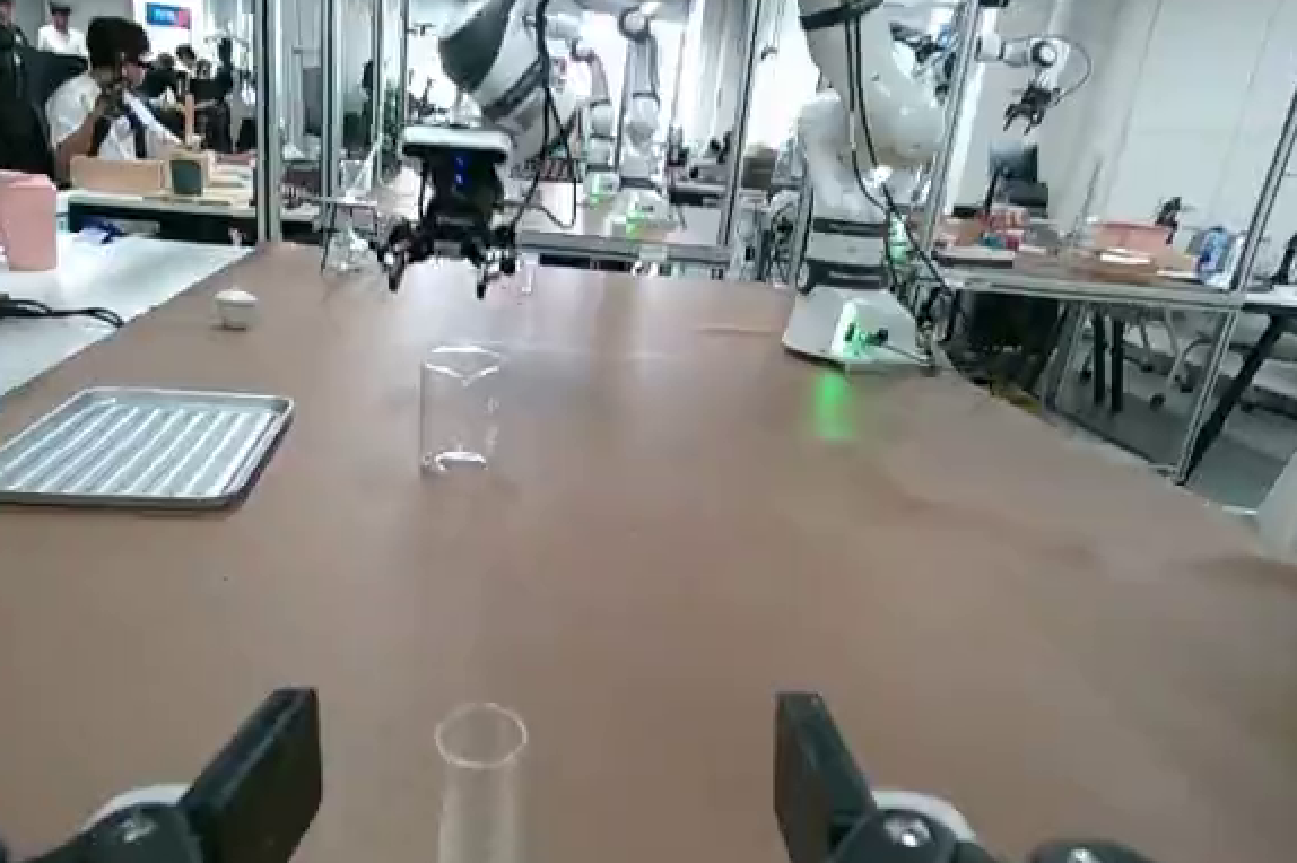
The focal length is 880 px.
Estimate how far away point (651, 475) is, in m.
0.806
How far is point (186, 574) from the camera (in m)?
0.559
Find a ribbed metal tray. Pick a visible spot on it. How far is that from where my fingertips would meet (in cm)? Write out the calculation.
Where the fingertips would meet: pixel (552, 710), depth ≈ 15.6 cm
Ribbed metal tray: pixel (120, 446), depth ≈ 74.0 cm
Ahead = object depth − fingertip depth = 74.0 − 15.6 = 58.4 cm
Right of the fingertips ≈ -39.7 cm
Down from the fingertips ≈ -3.3 cm
Total distance = √(ahead² + right² + down²) = √(58.4² + (-39.7)² + (-3.3)²) = 70.7 cm
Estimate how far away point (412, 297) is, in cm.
146.7
